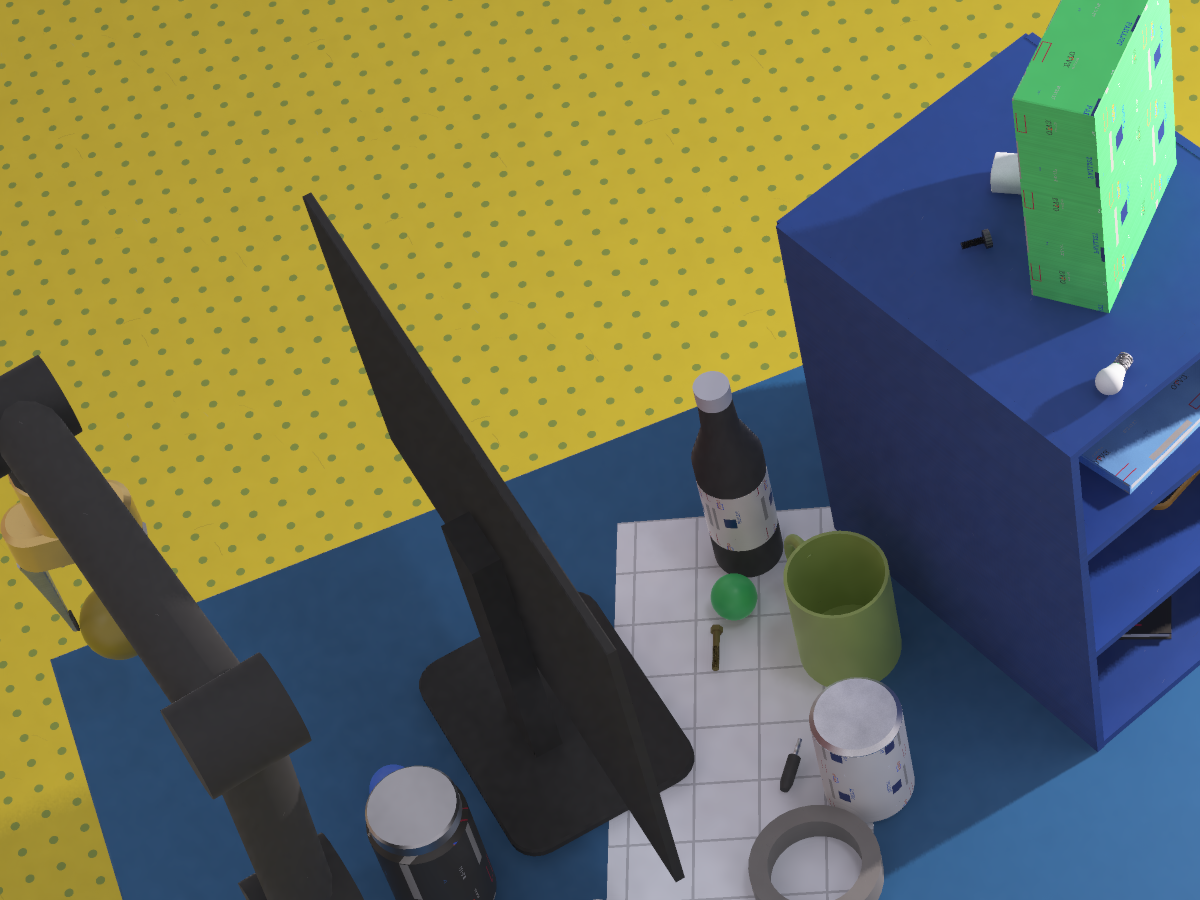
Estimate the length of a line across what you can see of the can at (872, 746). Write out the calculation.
True size ≈ 7.2 cm
Edge pixels: (817, 758), (907, 740)
Apparent size = √((907 − 817)² + (758 − 740)²) = 92 px
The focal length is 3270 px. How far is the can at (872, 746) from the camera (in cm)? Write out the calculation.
Depth = focal length × true size / apparent size = 3270 × 7.2 / 92 = 255.9 cm
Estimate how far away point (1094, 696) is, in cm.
257.6
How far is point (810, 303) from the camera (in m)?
2.541
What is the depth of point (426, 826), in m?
2.539
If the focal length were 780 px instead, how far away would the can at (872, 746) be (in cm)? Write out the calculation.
Depth = focal length × true size / apparent size = 780 × 7.2 / 92 = 61.0 cm
